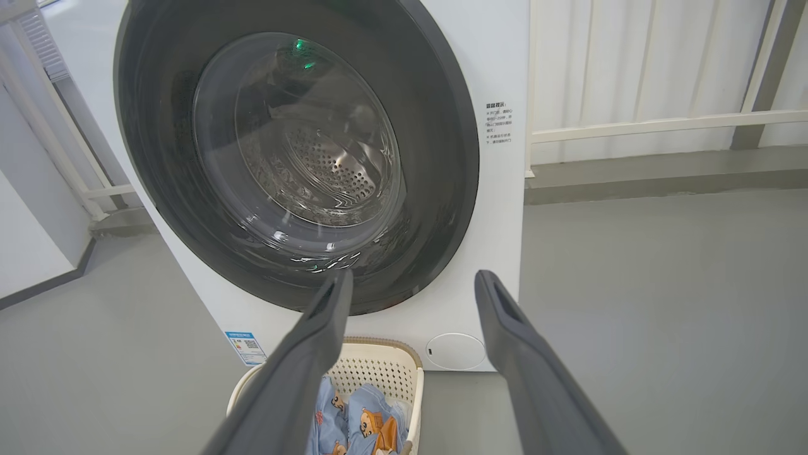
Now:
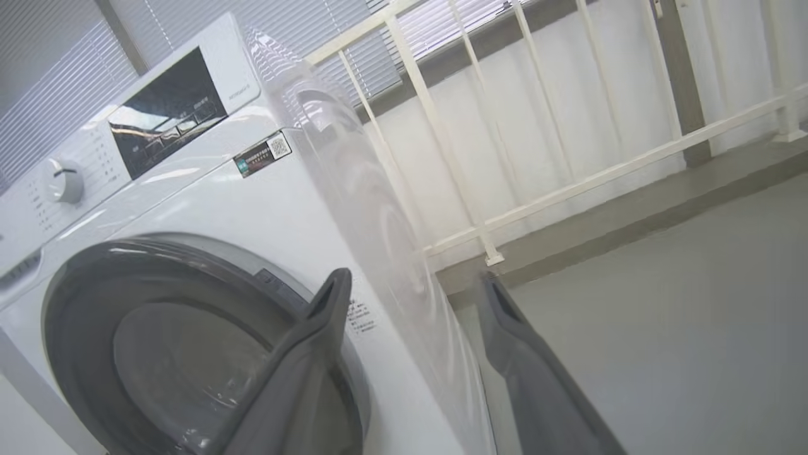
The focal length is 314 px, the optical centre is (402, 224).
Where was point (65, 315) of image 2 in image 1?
[160, 22]
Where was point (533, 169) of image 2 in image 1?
[599, 94]
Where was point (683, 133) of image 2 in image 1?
[752, 109]
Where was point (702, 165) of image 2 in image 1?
[744, 151]
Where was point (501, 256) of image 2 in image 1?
[530, 172]
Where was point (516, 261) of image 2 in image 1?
[545, 181]
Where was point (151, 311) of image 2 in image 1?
[254, 57]
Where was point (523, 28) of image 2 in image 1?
out of view
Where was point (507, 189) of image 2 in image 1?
[565, 107]
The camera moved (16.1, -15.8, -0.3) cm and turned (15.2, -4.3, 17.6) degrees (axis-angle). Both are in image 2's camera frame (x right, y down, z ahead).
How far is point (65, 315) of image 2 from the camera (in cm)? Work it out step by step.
Same point in image 1: (160, 22)
Lens distortion: too large to triangulate
Estimated depth ≈ 38.6 cm
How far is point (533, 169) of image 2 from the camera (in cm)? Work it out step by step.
Same point in image 1: (599, 94)
Lens distortion: small
Corrected for the turn = (599, 94) rotated by (-15.2, 4.3, -17.6) degrees = (578, 126)
Shift in x = 578 − 533 = 45 px
Pixels from centre = 578 − 402 = 176 px
Depth = (focal length × move right − pixels from centre × move ahead) ÷ shift = (314 × 16.1 − 176 × (-0.3)) ÷ 45 = (5055.4 − (-52.8)) ÷ 45 = 5108.2 ÷ 45 = 113.5 cm
